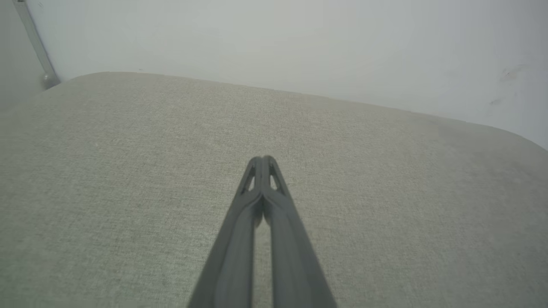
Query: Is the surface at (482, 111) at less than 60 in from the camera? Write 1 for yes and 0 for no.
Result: 1
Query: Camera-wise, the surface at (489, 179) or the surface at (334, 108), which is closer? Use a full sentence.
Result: Of the surface at (489, 179) and the surface at (334, 108), the one in front from the camera's view is the surface at (489, 179).
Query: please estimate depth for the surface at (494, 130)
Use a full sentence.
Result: The camera is separated from the surface at (494, 130) by 18.3 in.
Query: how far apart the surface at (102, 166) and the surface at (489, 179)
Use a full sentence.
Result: A straight line from the surface at (102, 166) to the surface at (489, 179) would be 19.7 in long.
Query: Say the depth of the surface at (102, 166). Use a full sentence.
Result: From the viewpoint of this photo, the surface at (102, 166) is 8.4 in away.
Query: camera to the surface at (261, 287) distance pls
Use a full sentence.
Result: The distance between the lens and the surface at (261, 287) is 6.1 in.
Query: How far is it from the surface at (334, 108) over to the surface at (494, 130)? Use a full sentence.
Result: The real-world distance between the surface at (334, 108) and the surface at (494, 130) is approximately 15.9 in.
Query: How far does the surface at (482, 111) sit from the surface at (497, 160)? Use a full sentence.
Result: The estimated distance from the surface at (482, 111) to the surface at (497, 160) is 18.9 in.
